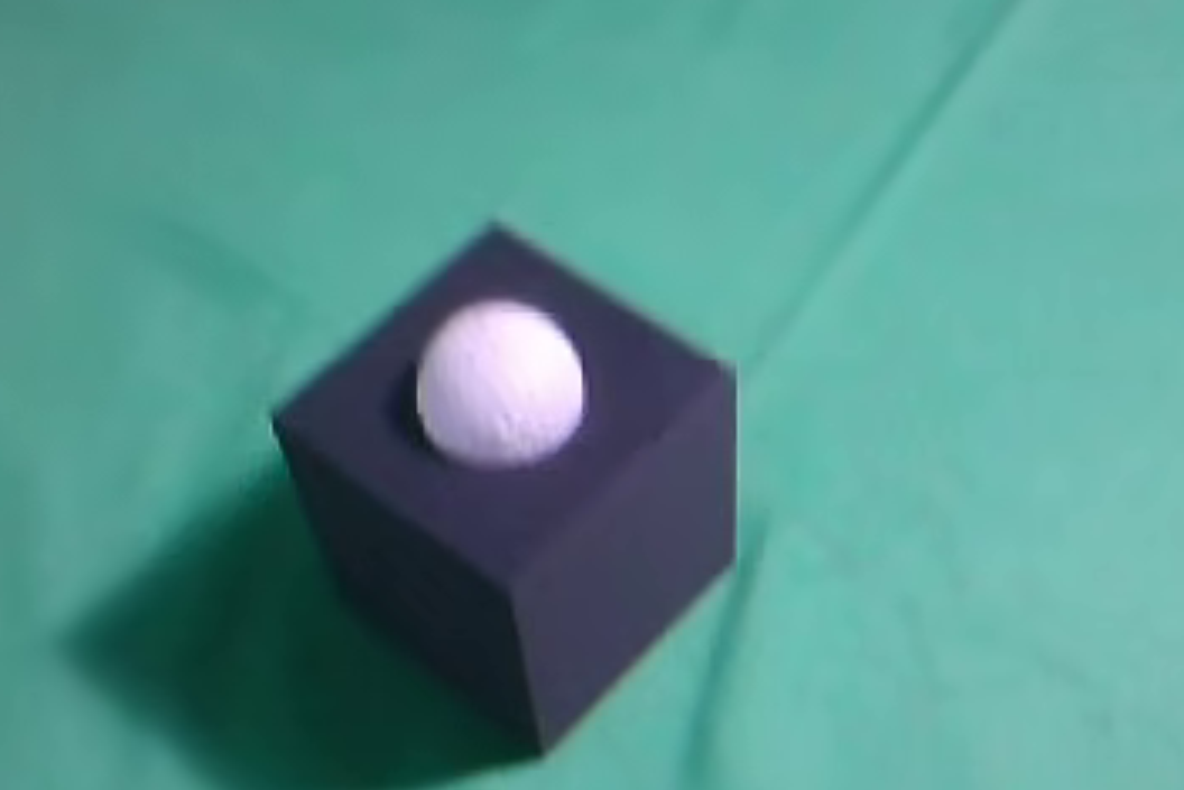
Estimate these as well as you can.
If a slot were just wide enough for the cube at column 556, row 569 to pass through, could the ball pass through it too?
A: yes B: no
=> A
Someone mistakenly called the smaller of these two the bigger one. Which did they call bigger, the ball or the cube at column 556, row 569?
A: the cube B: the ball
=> B
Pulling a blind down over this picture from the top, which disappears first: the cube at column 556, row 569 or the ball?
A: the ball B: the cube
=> A
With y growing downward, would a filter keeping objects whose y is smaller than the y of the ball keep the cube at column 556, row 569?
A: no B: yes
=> A
